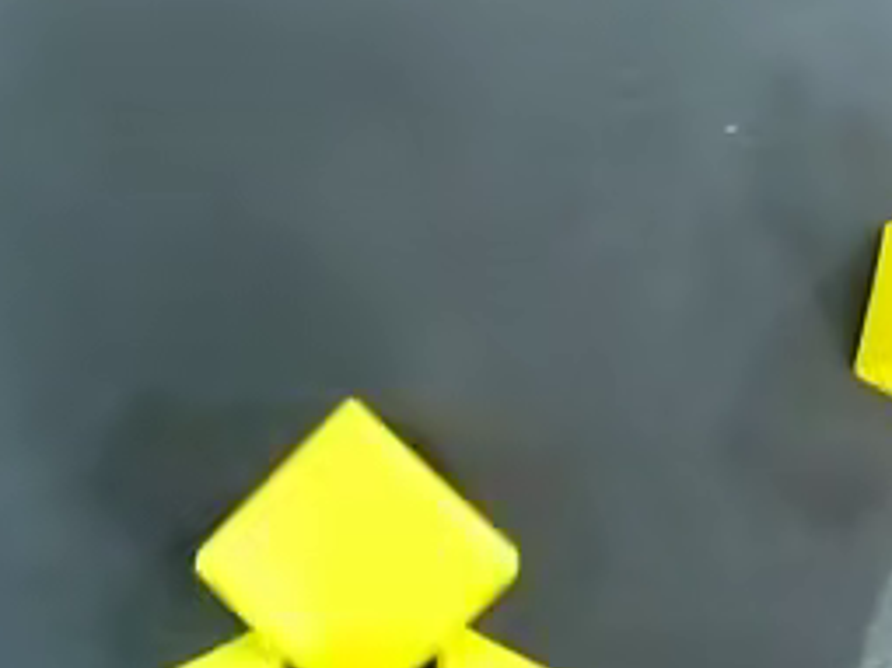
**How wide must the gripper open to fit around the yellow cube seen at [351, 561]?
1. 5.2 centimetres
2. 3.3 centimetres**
2. 3.3 centimetres

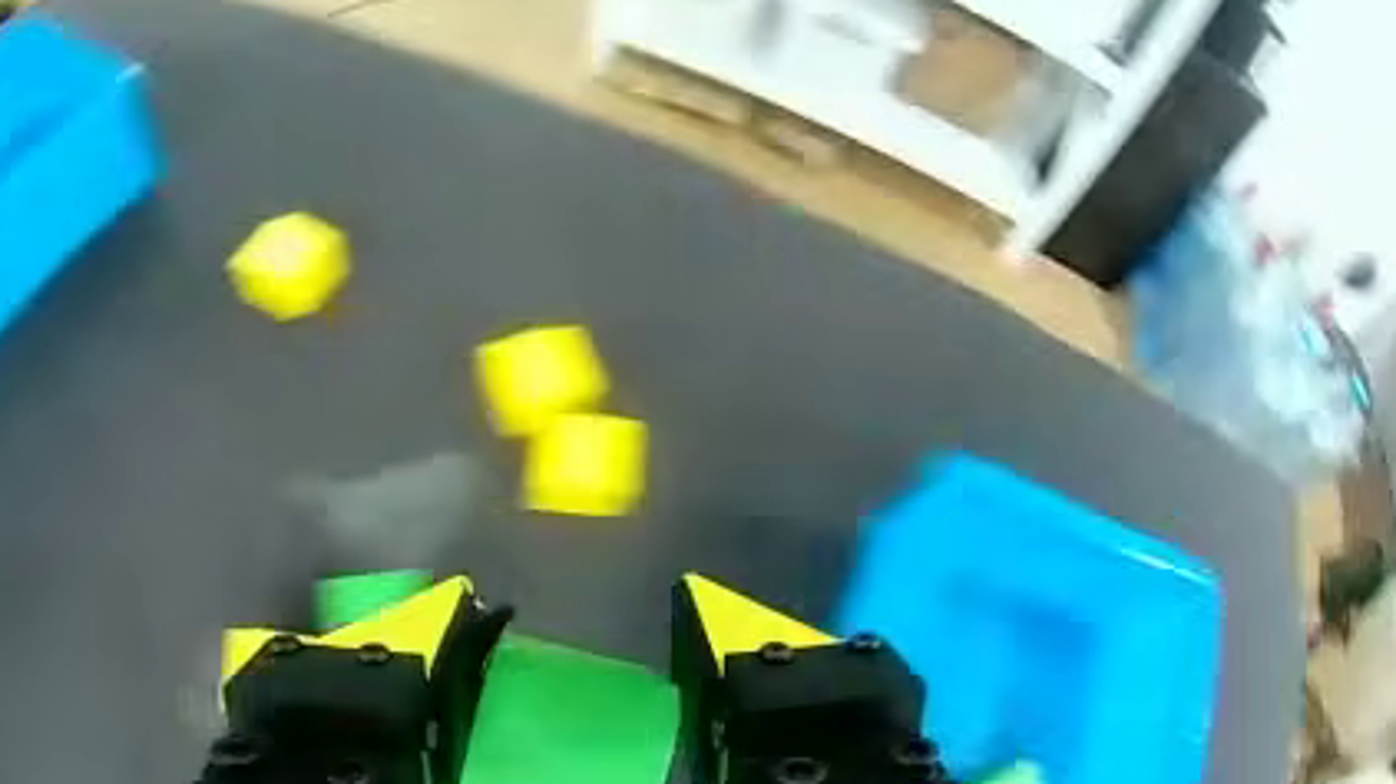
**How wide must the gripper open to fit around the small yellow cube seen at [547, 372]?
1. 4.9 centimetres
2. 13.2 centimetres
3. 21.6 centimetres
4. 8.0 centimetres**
1. 4.9 centimetres

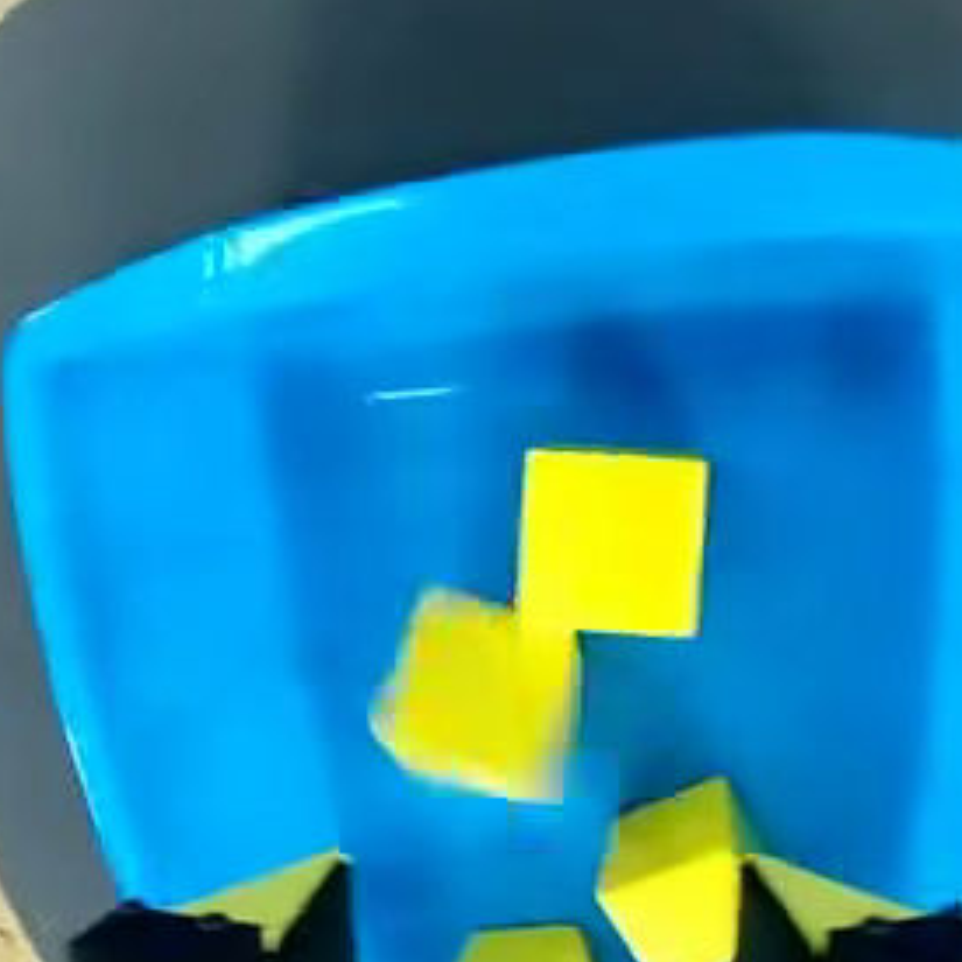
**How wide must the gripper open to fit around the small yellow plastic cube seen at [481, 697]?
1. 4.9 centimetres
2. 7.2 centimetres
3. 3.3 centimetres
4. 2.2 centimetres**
3. 3.3 centimetres

